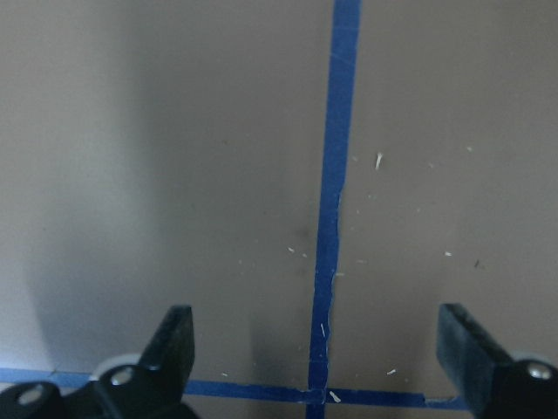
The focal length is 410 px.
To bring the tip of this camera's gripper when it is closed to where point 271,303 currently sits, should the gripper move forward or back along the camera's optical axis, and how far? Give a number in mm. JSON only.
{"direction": "forward", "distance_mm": 39}

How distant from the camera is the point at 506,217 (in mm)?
178

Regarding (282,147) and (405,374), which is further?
(405,374)

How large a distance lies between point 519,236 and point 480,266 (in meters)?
0.021

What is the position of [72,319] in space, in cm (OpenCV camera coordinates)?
(-10.9, 5.7, 20.7)

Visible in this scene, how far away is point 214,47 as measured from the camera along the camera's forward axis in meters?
0.161

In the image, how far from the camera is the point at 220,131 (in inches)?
6.76

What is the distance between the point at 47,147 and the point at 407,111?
155mm

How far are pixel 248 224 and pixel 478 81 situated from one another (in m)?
0.112

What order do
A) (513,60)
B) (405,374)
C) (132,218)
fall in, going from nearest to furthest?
(513,60) → (132,218) → (405,374)

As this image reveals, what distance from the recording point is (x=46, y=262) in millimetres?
197

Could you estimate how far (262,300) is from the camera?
198mm

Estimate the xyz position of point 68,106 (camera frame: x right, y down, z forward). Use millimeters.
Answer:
(-92, -43, 171)

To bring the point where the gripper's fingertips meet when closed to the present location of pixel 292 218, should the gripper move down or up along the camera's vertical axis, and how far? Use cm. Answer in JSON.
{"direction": "up", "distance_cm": 3.4}

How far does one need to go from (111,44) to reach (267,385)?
0.582 ft

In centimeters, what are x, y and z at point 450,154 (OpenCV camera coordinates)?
(6.8, -2.3, 17.0)

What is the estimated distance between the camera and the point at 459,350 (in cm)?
12.3

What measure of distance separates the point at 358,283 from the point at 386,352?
4.2 centimetres

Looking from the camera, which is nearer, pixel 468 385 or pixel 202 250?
pixel 468 385

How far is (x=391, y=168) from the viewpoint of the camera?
173mm

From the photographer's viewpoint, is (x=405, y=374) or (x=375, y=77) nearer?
(x=375, y=77)

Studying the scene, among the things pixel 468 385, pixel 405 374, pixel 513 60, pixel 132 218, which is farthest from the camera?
pixel 405 374

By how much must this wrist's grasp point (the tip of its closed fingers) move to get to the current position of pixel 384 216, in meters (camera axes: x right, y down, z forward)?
(0.032, -0.035, 0.021)

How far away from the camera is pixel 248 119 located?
169 millimetres

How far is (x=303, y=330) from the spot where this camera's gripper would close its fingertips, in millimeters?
48

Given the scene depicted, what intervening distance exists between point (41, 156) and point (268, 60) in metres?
0.108

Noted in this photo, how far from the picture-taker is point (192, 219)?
0.185 m
